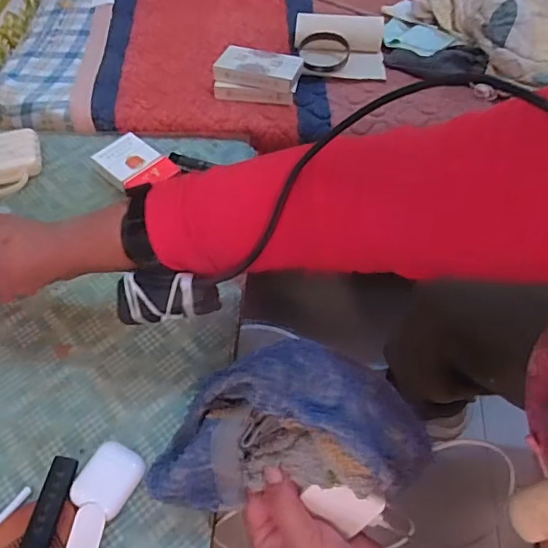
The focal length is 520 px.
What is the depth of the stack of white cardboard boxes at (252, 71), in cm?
66.9
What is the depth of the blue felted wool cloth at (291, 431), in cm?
35.4
